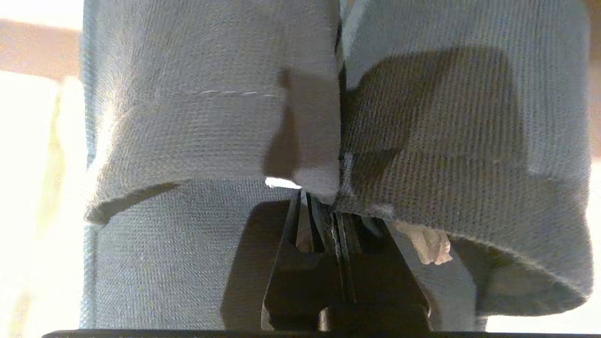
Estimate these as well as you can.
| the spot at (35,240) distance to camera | 29 cm |
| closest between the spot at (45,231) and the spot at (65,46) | the spot at (65,46) |
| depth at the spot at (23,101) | 28 cm |
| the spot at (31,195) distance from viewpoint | 29 cm |
